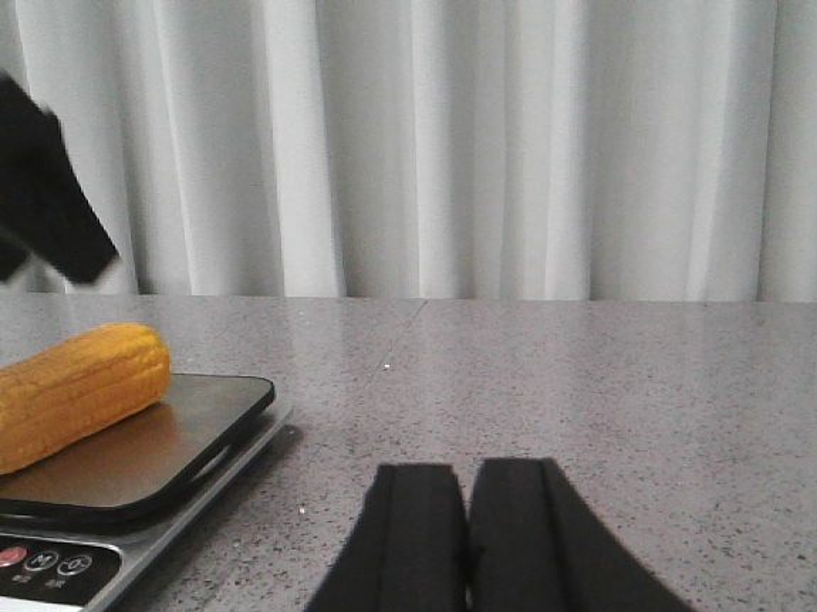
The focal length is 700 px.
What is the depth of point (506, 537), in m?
0.09
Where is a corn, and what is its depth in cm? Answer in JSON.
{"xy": [100, 376], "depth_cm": 34.5}
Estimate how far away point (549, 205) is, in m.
0.70
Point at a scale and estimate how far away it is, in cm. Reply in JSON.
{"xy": [93, 511], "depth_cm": 29.2}
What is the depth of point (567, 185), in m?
0.69
